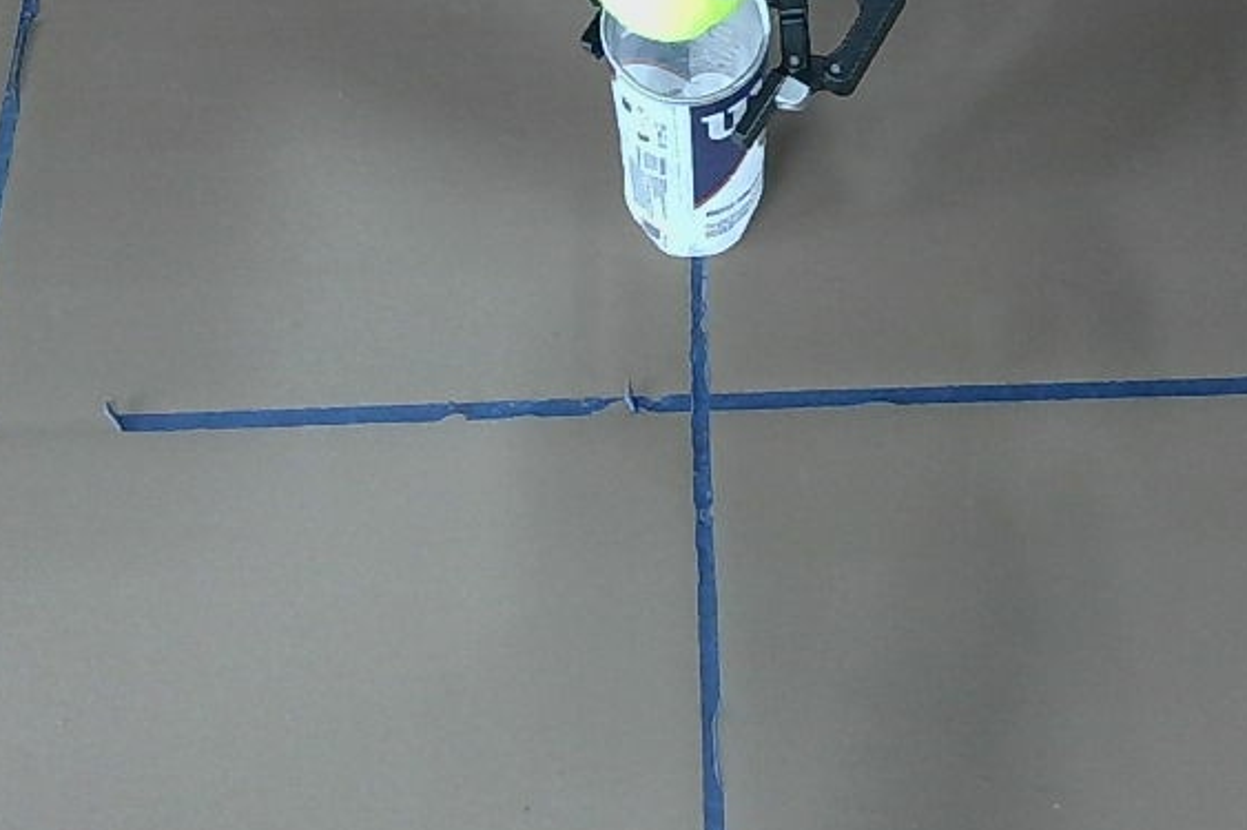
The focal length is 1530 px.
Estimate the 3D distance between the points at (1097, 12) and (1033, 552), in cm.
34.3
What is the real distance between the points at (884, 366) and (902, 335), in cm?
2.1
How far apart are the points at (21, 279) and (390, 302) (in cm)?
20.4
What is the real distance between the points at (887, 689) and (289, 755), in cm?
29.8
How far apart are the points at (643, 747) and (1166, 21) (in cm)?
52.9
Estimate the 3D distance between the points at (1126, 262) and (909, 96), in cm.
16.2
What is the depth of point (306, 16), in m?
0.923
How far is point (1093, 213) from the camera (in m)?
0.888
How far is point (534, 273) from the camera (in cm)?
86.1
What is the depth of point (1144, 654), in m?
0.789
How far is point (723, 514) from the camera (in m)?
0.810
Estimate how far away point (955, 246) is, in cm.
88.0
